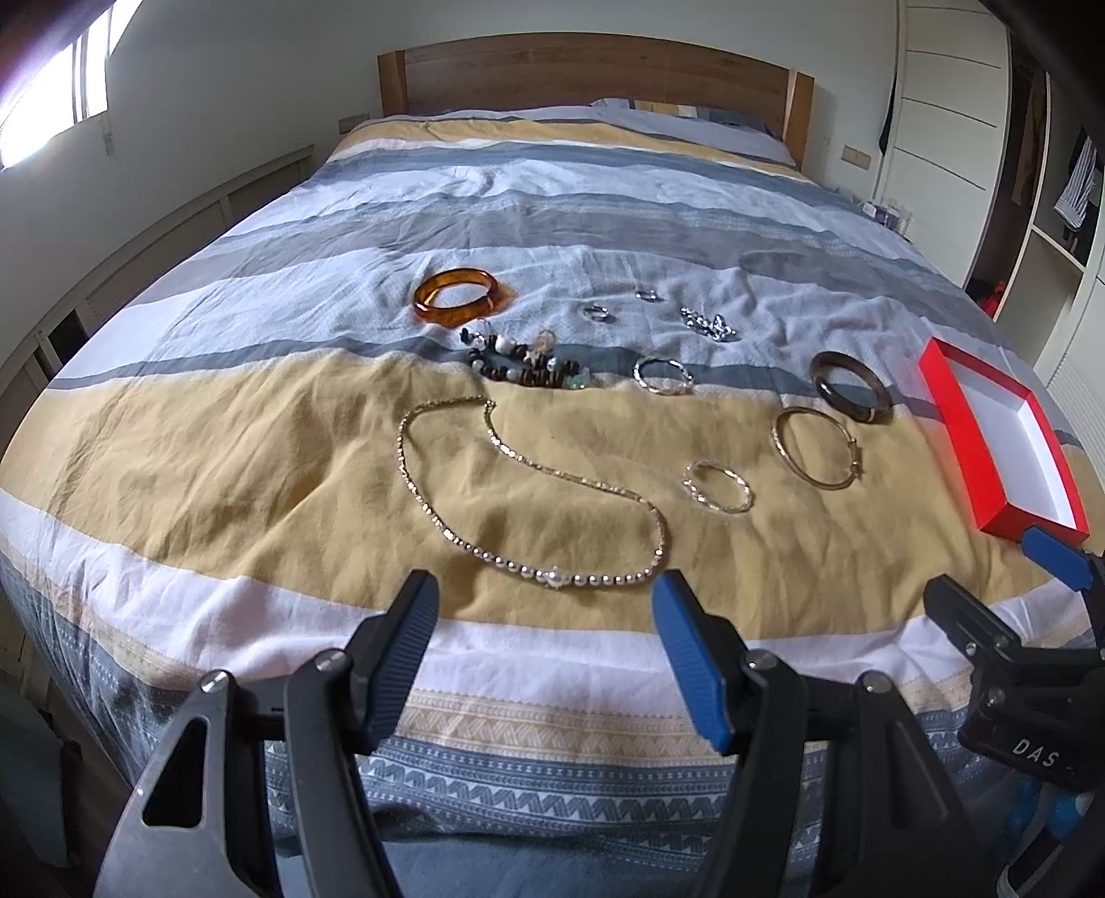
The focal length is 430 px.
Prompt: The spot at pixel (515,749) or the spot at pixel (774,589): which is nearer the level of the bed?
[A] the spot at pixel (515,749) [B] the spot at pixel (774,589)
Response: [B]

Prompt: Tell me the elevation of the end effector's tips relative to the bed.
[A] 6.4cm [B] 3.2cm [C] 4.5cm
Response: [C]

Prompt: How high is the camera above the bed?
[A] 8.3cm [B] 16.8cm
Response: [B]

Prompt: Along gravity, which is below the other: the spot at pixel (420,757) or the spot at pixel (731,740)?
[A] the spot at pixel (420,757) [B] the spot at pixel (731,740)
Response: [A]

